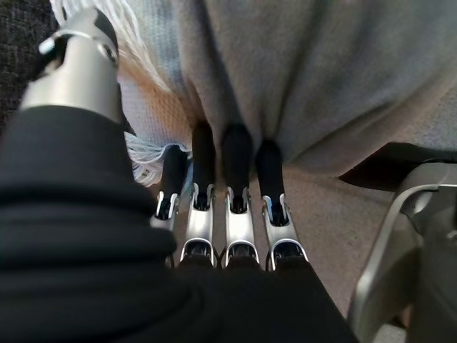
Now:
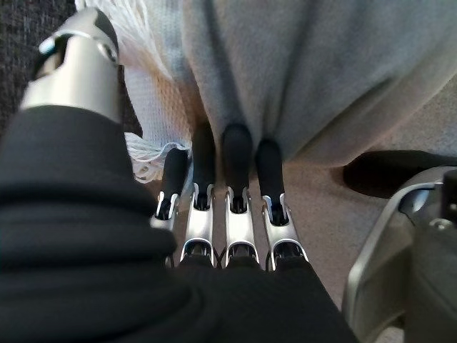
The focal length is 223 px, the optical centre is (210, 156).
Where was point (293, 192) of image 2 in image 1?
[284, 184]
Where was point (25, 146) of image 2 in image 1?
on the gripper
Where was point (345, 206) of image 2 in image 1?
[334, 197]
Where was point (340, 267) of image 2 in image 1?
[328, 255]
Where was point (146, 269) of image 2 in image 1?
on the gripper
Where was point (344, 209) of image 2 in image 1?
[333, 200]
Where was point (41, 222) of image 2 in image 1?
on the gripper
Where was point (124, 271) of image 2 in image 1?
on the gripper
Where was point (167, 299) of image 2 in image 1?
on the gripper
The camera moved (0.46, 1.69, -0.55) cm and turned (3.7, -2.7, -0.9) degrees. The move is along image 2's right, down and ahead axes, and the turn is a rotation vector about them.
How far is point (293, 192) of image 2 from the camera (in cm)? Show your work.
Match in image 1: (284, 184)
Lens distortion: small
Without the rotation = (284, 184) rotated by (-3.7, 2.7, 0.9) degrees = (296, 201)
Shift in y = 201 - 192 = 9 px, too small to triangulate
Depth by eye ~ 44.0 cm
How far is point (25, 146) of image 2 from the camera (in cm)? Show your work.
Match in image 1: it moves with the camera, so can't triangulate
Depth by eye ~ 4.7 cm
